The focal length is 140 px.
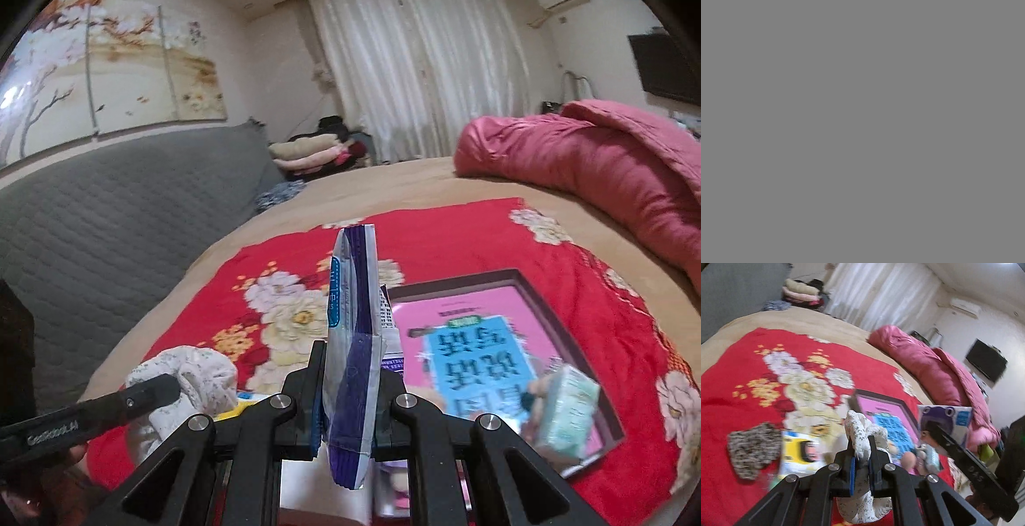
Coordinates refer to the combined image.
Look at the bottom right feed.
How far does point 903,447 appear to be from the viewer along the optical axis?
13.96 inches

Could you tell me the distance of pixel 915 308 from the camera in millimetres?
2630

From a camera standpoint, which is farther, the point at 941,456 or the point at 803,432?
the point at 941,456

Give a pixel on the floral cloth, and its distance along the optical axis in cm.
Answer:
(861, 438), 9.2 cm

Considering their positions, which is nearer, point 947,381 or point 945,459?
point 945,459

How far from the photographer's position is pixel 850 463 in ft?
0.249

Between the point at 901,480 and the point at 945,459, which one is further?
the point at 945,459

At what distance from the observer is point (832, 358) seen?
1.873 feet

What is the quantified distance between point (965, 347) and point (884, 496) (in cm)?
300.2

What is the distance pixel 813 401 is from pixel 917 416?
16.31 inches

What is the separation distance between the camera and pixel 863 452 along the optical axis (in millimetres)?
85

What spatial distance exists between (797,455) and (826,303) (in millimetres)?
2670

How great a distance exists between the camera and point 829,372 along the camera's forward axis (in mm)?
482

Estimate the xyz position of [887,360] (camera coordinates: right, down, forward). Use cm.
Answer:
(18.8, -26.5, 103.4)

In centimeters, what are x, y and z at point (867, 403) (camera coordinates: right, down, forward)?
(1.4, 2.9, 43.1)

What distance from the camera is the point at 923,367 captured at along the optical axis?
3.104ft

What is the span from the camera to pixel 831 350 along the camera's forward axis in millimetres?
617

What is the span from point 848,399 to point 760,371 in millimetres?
279
